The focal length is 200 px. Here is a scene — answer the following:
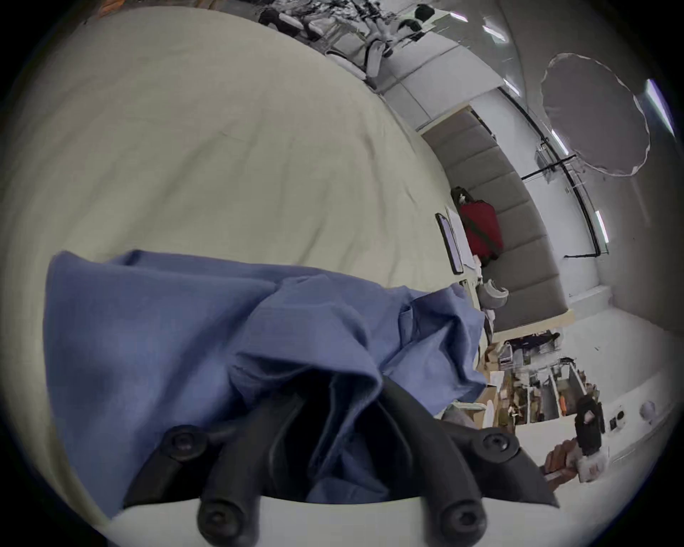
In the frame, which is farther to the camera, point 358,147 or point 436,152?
point 436,152

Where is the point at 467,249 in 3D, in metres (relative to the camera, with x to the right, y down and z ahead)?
(0.432, -0.084, 0.607)

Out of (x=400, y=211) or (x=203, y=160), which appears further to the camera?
(x=400, y=211)

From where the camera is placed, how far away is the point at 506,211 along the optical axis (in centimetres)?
64.6

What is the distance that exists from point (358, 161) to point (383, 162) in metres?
0.094

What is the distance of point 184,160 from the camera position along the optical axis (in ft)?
0.305

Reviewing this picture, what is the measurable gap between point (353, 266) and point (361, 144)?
232mm

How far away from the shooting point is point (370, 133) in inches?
13.45

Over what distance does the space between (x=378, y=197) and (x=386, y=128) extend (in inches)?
13.95

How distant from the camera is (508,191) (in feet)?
2.064

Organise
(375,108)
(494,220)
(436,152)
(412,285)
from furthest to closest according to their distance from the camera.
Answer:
1. (436,152)
2. (494,220)
3. (375,108)
4. (412,285)

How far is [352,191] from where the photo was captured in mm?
217

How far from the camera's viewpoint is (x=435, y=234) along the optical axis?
39.8 cm

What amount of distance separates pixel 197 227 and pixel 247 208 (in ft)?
0.122

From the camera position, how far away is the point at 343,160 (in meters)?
0.227

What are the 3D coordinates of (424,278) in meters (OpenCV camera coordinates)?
(0.123, 0.006, 0.289)

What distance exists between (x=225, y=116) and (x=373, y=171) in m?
0.216

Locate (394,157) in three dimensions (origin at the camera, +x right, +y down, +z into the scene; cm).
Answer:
(11.3, -25.1, 38.1)

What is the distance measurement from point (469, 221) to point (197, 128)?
826 mm

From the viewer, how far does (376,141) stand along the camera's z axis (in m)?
0.342

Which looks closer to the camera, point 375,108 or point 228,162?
point 228,162

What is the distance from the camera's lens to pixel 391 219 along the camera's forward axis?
10.42 inches

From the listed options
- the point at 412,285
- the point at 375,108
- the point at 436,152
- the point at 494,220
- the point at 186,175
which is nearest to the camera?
the point at 186,175
